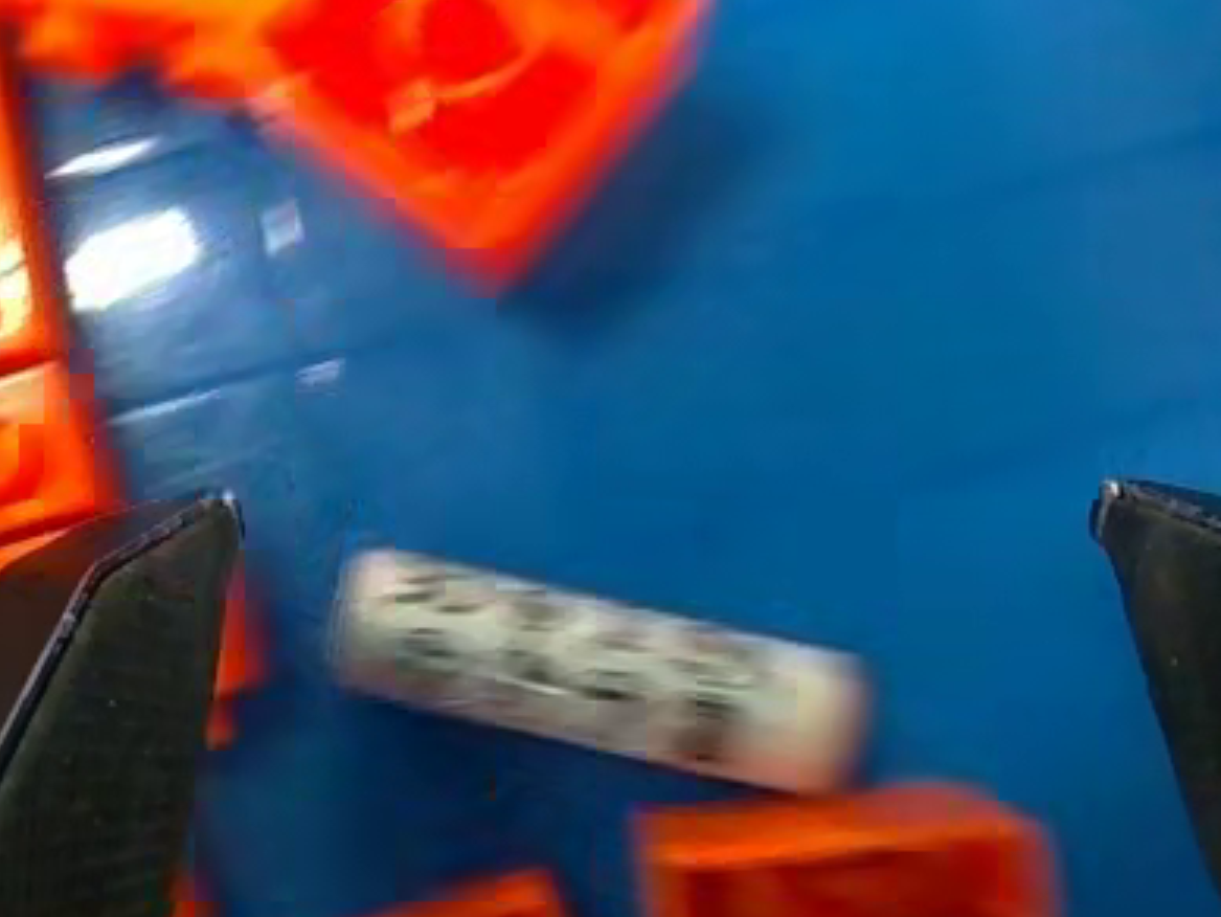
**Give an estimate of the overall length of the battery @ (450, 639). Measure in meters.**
0.049 meters, roughly.

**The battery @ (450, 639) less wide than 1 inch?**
yes

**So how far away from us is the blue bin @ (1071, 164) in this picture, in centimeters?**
Its depth is about 12.9 centimeters.

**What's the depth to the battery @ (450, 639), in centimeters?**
I'd say 11.1 centimeters.

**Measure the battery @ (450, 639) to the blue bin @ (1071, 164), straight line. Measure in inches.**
It comes to 3.2 inches.

